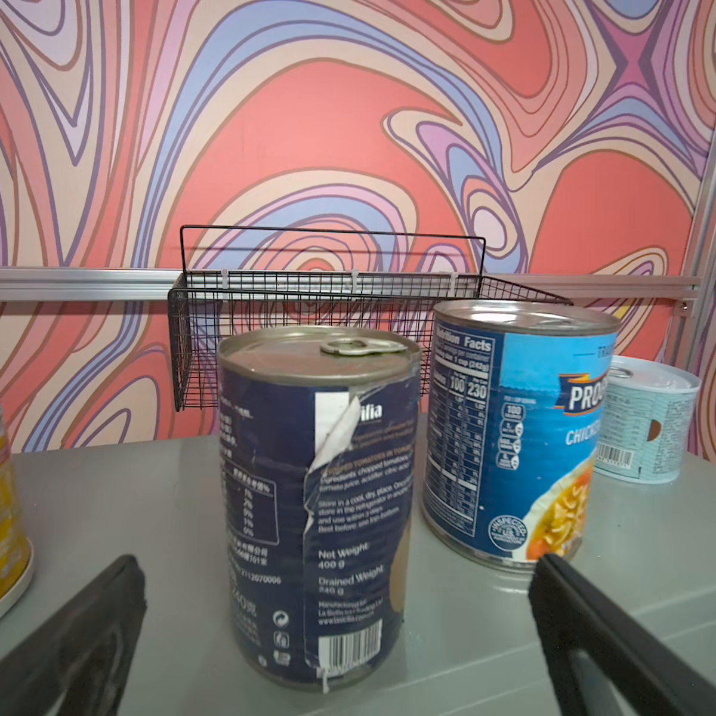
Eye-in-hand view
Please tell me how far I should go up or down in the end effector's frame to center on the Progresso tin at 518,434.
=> down: 0.9 inches
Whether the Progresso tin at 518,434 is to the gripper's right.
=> yes
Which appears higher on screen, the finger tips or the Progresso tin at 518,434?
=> the Progresso tin at 518,434
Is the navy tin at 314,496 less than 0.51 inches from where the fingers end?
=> no
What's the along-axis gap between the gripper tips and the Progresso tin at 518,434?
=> 3.2 inches
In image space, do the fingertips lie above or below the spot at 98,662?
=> above
